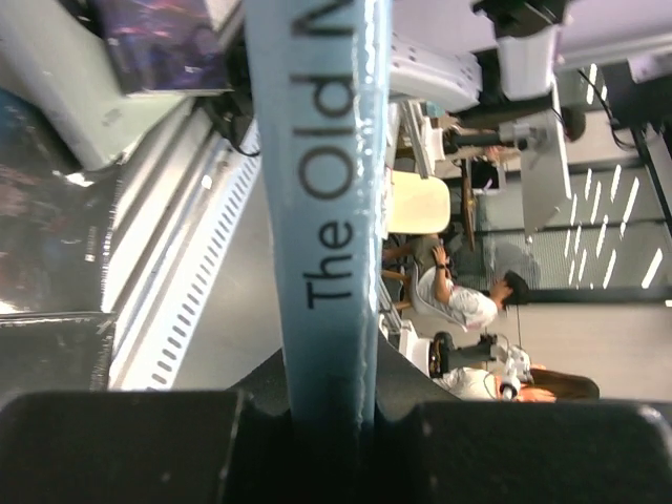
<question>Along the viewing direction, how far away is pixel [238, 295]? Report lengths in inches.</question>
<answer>17.9 inches</answer>
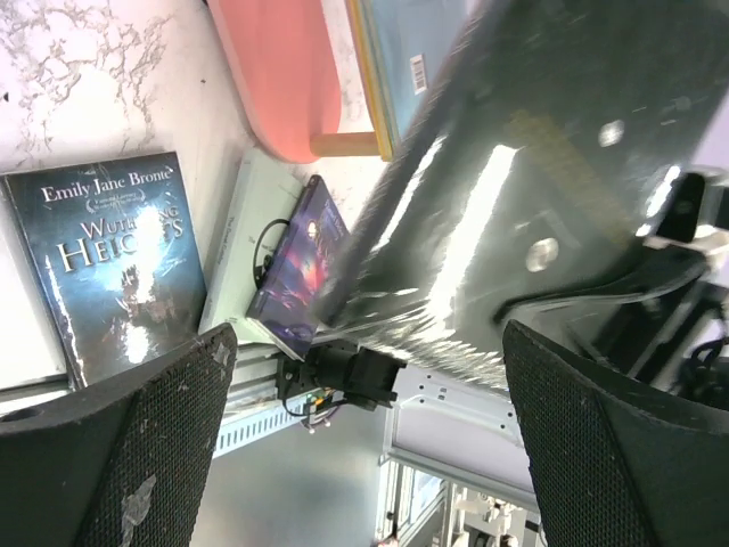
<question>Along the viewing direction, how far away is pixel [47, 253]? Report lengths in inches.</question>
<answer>13.8 inches</answer>
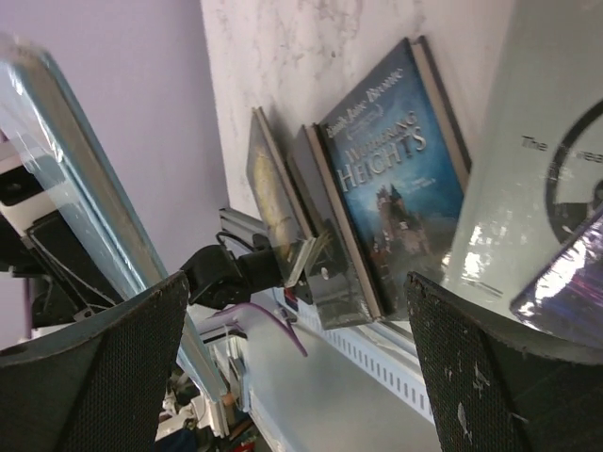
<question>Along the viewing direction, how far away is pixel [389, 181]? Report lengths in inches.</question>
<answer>12.4 inches</answer>
